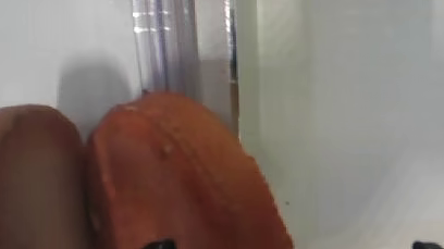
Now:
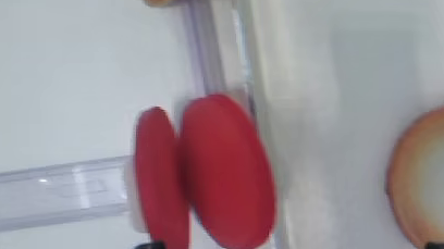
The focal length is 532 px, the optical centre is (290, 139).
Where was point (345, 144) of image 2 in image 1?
out of view
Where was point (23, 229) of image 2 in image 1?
out of view
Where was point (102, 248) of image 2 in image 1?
out of view
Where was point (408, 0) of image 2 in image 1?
out of view
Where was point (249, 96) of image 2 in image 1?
out of view
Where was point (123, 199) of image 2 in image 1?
out of view
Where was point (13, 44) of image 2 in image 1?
out of view
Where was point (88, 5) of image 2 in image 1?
out of view
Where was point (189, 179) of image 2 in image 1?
out of view
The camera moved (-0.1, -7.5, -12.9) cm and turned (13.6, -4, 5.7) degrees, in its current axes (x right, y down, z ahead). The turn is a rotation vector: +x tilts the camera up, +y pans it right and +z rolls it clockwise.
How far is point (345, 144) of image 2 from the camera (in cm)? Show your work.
Same point in image 1: out of view, so can't triangulate
Depth by eye: about 32.1 cm
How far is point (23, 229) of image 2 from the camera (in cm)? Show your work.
Same point in image 1: out of view, so can't triangulate
Depth by eye: about 32.0 cm
